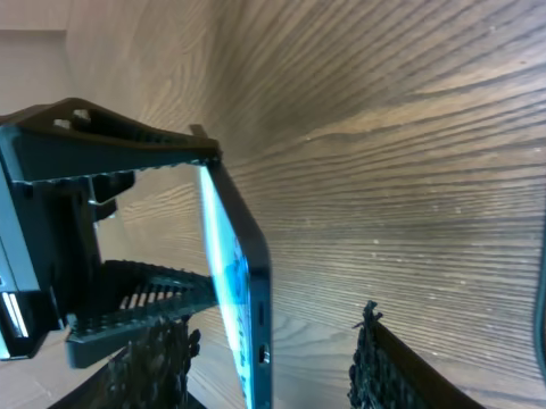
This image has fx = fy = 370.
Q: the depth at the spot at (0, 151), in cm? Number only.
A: 13.0
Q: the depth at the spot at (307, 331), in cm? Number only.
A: 35.0
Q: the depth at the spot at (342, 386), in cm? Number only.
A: 33.0
